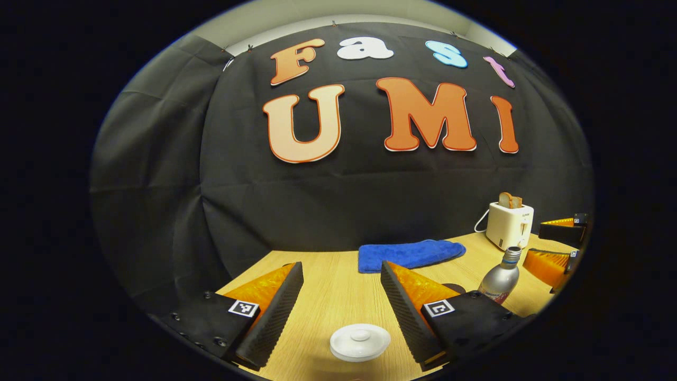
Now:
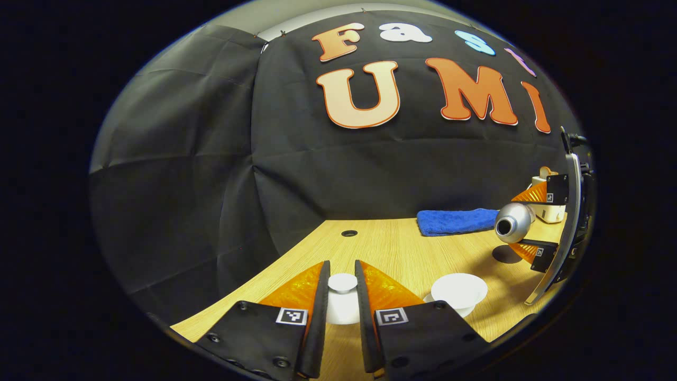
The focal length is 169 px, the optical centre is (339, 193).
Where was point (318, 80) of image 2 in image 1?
[264, 108]
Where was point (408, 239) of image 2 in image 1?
[343, 275]
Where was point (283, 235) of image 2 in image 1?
[233, 262]
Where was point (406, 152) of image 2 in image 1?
[345, 187]
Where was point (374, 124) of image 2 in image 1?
[313, 158]
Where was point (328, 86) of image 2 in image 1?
[273, 115]
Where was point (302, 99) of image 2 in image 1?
[249, 127]
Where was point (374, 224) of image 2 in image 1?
[316, 256]
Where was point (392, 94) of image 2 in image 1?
[333, 125]
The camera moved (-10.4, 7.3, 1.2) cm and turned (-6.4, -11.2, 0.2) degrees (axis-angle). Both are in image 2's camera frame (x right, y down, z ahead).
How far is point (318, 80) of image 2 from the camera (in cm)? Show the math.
Same point in image 1: (264, 108)
Lens distortion: too large to triangulate
Estimated depth ~ 52.4 cm
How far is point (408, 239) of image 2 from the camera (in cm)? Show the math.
Same point in image 1: (343, 275)
Lens distortion: too large to triangulate
Estimated depth ~ 46.9 cm
